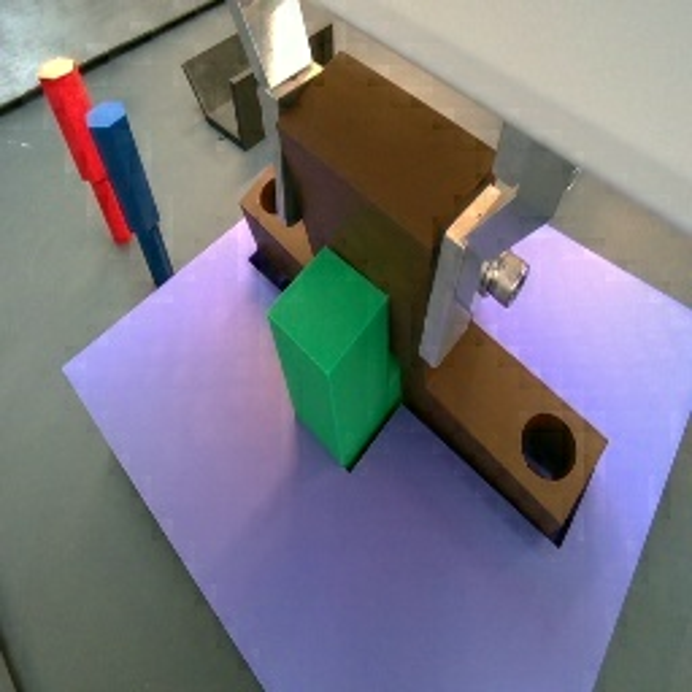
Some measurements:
Camera-to-spot at pixel (139, 498) range?
Answer: ~230 millimeters
Distance between the spot at pixel (314, 612) and the spot at pixel (166, 663) please
Answer: ~89 millimeters
closer one? the spot at pixel (195, 566) / the spot at pixel (166, 663)
Answer: The spot at pixel (195, 566)
quick q: the spot at pixel (314, 612) under 80 millimeters from the cam? Yes or no?
Answer: No
Camera-to-spot at pixel (401, 204) range?
Answer: ~122 millimeters
Is the spot at pixel (168, 669) at less than 100 millimeters from the camera? Yes or no?
Answer: No
Estimate how far from the lens the spot at pixel (241, 423) is.
Answer: ~188 millimeters
